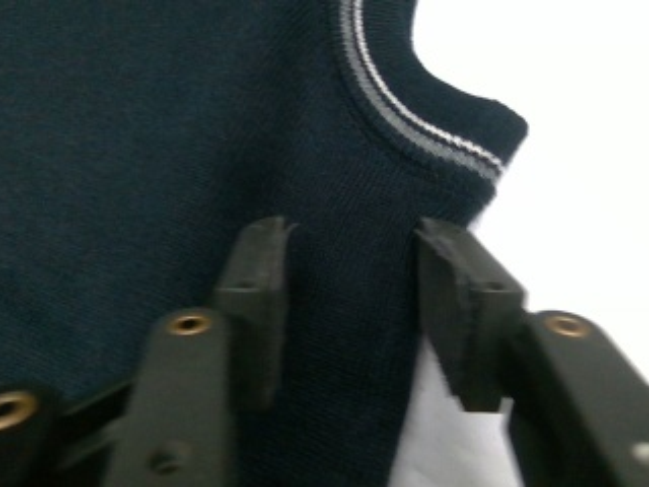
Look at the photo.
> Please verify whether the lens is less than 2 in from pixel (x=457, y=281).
no
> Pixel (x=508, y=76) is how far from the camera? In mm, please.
The depth is 156 mm.
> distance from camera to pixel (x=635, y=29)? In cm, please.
16.4 cm or so.
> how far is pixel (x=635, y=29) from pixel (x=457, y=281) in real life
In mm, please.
Roughly 150 mm.
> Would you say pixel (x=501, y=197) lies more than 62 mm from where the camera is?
yes
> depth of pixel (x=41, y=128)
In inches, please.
That's 5.6 in.
